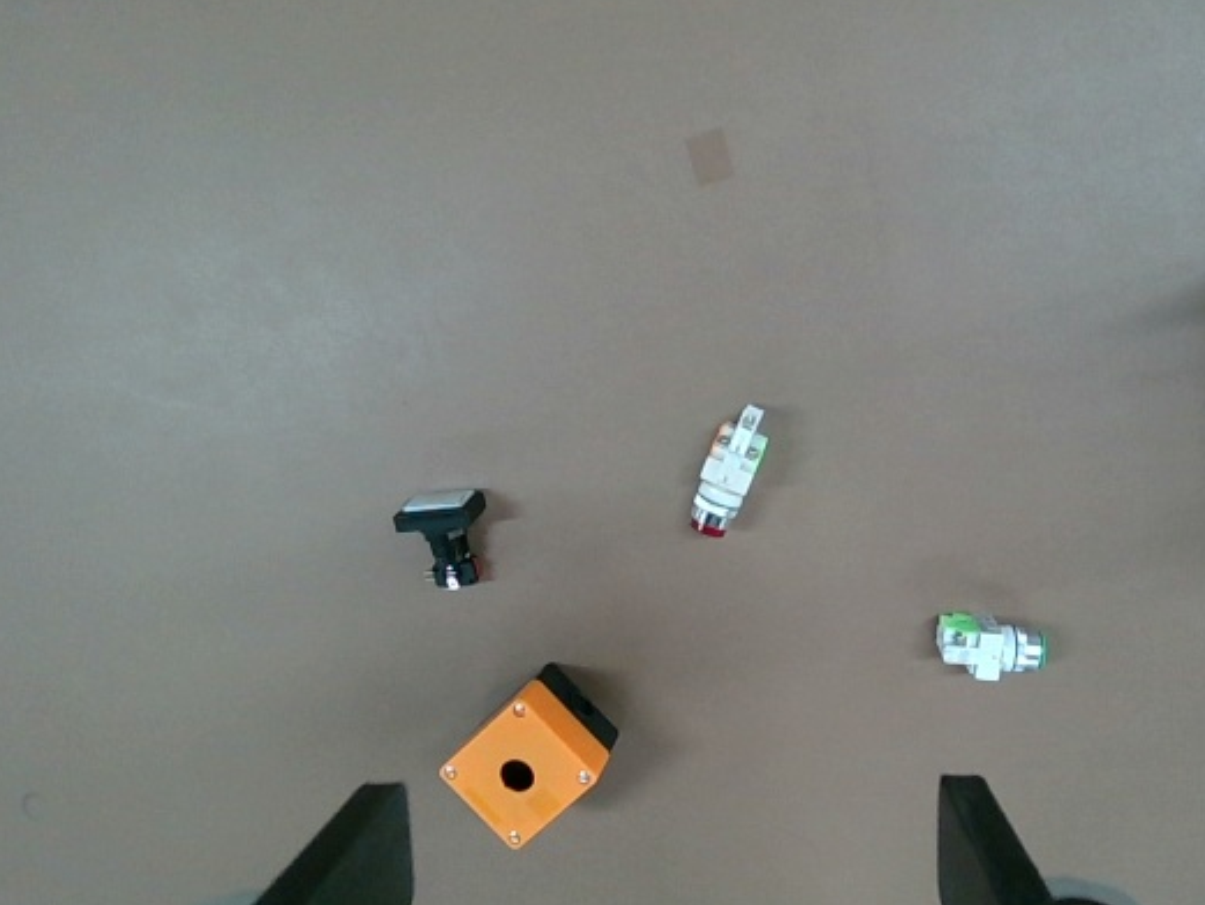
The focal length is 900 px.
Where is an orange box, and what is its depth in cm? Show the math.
Pixel: (540, 753)
Opposite edges: (478, 814), (593, 703)
Size in the image = √((593 - 478)² + (814 - 703)²) = 160 px
True size ≈ 9.8 cm
Distance = focal length × true size / size in the image = 900 × 9.8 / 160 = 55.1 cm
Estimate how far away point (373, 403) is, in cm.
59.4
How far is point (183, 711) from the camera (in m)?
0.648
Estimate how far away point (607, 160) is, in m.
0.552
